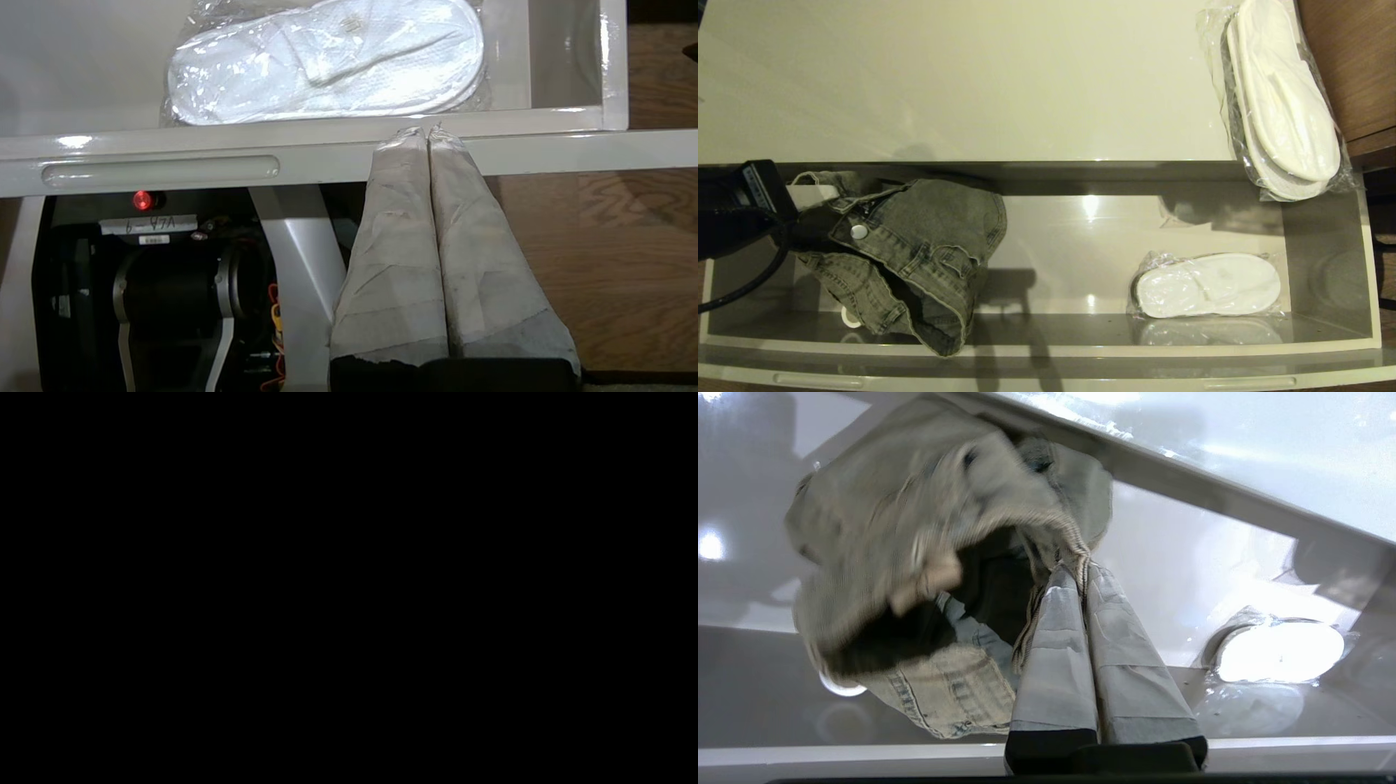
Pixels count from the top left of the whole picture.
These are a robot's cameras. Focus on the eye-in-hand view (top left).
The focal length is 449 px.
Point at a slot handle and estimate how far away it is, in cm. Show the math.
Location: (160, 170)
Opposite edges: (42, 180), (279, 169)
Span in pixels = sqrt((279 - 42)^2 + (180 - 169)^2) = 237 px
Actual span ≈ 11.7 cm
Distance = focal length * actual span / span in pixels = 449 * 11.7 / 237 = 22.2 cm
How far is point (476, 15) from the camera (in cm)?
36.2
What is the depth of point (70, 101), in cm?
41.7
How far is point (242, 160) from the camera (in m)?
0.214
